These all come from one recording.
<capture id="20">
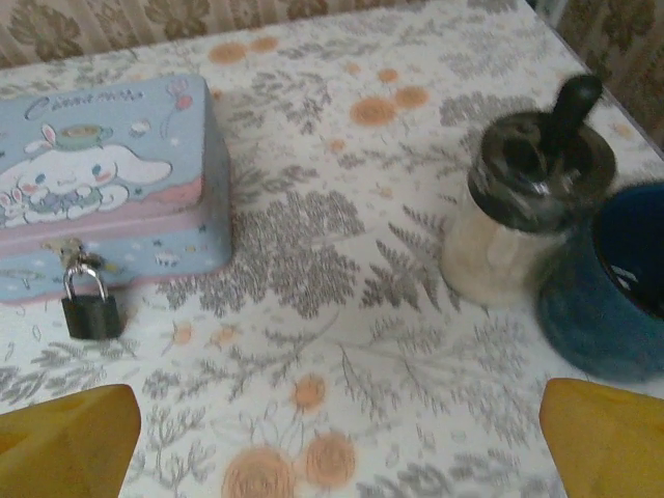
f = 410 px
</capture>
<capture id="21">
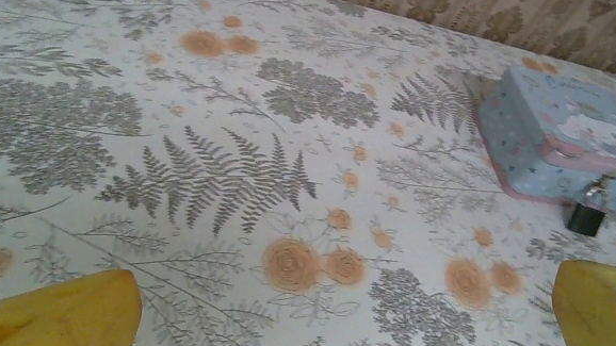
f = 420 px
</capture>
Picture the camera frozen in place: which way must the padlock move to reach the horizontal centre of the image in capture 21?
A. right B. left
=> B.
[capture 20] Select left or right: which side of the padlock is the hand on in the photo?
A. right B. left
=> A.
